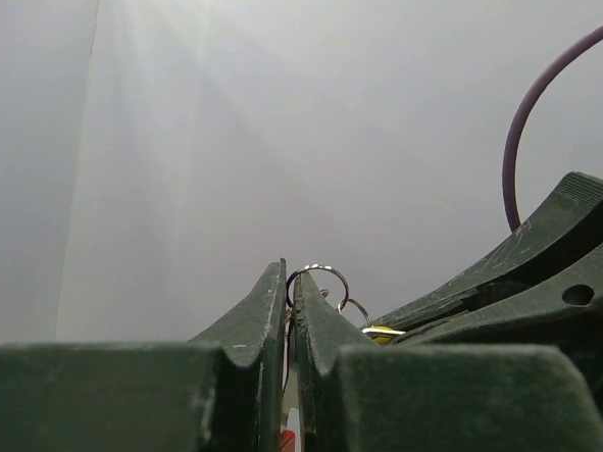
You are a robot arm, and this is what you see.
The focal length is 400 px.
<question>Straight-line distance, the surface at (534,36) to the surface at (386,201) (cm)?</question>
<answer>33.3 cm.</answer>
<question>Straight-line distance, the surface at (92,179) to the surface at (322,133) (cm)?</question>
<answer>45.9 cm.</answer>
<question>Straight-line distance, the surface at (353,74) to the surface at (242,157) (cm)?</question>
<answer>23.2 cm.</answer>
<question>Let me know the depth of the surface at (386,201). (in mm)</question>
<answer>655 mm.</answer>
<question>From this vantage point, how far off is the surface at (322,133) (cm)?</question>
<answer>67.1 cm.</answer>
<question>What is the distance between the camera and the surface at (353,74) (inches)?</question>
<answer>26.0 in.</answer>
